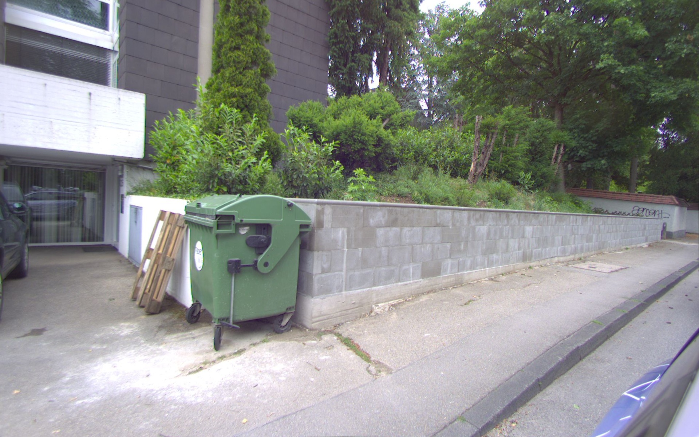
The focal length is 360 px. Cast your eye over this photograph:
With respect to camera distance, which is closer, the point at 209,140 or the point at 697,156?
the point at 209,140

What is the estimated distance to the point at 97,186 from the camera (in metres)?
9.66

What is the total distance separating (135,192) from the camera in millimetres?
7485

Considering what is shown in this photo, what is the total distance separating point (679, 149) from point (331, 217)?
26374 millimetres

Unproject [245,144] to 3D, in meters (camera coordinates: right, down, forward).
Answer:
(-1.44, -0.98, 5.25)

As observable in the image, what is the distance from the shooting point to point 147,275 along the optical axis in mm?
4643

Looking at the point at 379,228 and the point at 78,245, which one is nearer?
the point at 379,228

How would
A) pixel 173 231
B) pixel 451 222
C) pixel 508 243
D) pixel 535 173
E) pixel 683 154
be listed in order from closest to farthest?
1. pixel 173 231
2. pixel 451 222
3. pixel 508 243
4. pixel 535 173
5. pixel 683 154

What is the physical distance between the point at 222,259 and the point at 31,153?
7.33m

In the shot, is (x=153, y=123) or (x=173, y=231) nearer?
(x=173, y=231)

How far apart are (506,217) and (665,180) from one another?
20.2 meters

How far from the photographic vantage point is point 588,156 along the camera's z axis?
1783 centimetres

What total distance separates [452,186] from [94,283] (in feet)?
26.0

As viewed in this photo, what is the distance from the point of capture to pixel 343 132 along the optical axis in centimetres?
695

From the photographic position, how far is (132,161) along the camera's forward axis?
8.02 meters

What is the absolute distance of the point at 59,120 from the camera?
22.3ft

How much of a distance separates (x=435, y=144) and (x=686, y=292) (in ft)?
22.5

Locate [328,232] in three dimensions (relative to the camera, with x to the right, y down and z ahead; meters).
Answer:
(-0.19, 0.20, 4.12)

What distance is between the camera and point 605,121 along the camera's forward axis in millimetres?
16425

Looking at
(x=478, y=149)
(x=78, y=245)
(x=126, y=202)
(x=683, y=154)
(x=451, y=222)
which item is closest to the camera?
(x=451, y=222)

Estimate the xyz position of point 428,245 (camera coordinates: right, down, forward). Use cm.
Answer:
(126, 44, 541)

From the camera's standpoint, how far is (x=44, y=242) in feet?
29.3

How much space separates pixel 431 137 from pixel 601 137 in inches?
432
